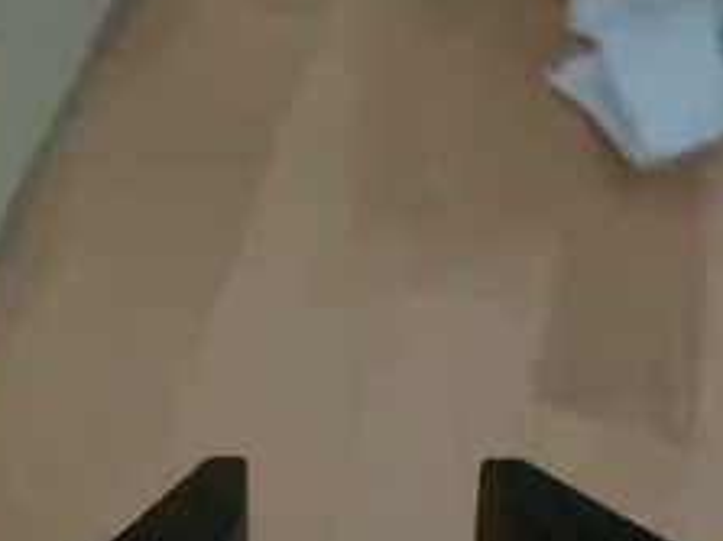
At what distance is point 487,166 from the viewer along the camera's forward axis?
319 millimetres

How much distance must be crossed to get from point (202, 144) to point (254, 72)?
3.4 cm

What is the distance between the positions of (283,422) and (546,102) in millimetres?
147

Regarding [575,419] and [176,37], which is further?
[176,37]

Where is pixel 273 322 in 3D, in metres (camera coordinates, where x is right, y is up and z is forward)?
(-0.023, -0.014, 0.272)

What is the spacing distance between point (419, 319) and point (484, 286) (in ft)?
0.074

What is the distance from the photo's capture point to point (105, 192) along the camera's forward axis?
0.937 ft

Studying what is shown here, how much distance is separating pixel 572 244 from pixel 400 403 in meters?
0.077

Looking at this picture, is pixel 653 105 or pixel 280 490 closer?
pixel 280 490

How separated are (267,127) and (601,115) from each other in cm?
10.6

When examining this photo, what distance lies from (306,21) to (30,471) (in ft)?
0.578

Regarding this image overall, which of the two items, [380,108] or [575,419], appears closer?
[575,419]

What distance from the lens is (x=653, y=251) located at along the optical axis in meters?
0.312

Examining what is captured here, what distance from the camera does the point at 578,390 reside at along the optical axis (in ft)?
0.912

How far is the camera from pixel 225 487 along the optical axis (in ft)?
0.321

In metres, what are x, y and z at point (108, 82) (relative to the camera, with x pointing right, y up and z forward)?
(-0.075, 0.056, 0.310)

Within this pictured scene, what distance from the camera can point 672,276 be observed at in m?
0.308

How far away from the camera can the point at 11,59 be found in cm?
25.2

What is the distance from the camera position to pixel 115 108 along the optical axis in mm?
305

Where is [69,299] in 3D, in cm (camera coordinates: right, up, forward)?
(-7.5, -0.7, 26.3)

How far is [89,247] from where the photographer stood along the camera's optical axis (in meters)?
0.274
